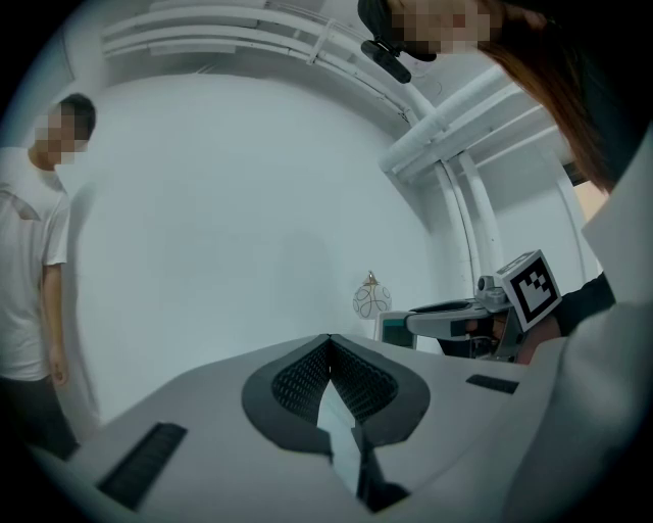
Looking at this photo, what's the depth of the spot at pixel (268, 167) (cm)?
62.5 cm.
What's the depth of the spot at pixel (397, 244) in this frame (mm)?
912 mm.
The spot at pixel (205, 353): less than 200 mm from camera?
No.
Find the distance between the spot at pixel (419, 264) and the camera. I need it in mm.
993 mm.
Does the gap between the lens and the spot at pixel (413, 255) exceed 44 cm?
Yes.
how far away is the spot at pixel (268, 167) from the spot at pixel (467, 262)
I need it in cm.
117.3 cm.
